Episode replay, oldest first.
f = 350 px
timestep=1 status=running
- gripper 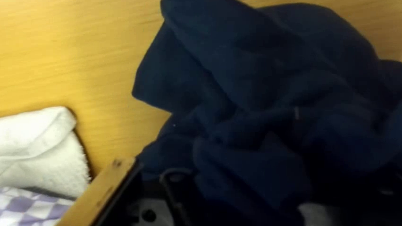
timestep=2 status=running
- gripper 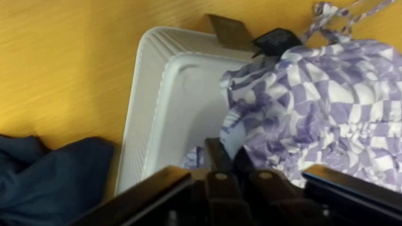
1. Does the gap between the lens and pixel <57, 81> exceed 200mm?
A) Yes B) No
A) Yes
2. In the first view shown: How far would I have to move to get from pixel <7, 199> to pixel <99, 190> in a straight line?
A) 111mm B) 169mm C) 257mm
B) 169mm
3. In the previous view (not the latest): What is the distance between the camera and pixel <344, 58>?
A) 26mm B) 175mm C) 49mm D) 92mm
B) 175mm
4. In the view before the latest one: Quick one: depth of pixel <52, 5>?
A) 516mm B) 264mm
B) 264mm
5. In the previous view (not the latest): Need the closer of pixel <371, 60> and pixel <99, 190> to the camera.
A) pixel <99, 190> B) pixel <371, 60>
A) pixel <99, 190>
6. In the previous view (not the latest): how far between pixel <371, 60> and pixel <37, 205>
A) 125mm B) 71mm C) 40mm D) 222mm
D) 222mm
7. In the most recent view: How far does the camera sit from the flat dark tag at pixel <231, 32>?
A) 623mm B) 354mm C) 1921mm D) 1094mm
B) 354mm
